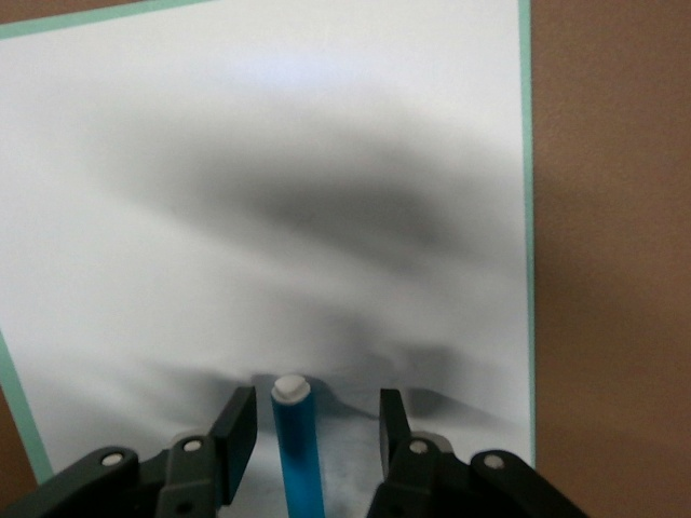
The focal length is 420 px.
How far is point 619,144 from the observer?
5.55 inches

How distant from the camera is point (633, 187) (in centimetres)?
14.4

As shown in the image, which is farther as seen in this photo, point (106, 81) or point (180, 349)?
point (180, 349)

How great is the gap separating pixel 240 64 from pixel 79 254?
3.74 inches

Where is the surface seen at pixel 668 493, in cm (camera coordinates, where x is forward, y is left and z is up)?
(17.5, -13.5, -9.8)

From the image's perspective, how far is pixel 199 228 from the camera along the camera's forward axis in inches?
6.09

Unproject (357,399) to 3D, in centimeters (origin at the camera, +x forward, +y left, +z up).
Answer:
(17.0, -0.4, -5.6)

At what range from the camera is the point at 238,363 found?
168mm

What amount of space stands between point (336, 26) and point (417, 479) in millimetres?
136

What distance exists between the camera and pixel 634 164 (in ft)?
0.47

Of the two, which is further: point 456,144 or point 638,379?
point 638,379

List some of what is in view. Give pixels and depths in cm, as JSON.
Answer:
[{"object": "blue marker", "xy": [297, 452], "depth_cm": 16.3}]

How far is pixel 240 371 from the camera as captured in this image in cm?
16.9

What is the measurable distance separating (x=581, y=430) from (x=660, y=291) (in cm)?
6.3

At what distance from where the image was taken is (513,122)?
14.0 centimetres

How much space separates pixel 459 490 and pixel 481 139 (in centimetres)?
10.7

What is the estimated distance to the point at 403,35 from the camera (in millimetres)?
135
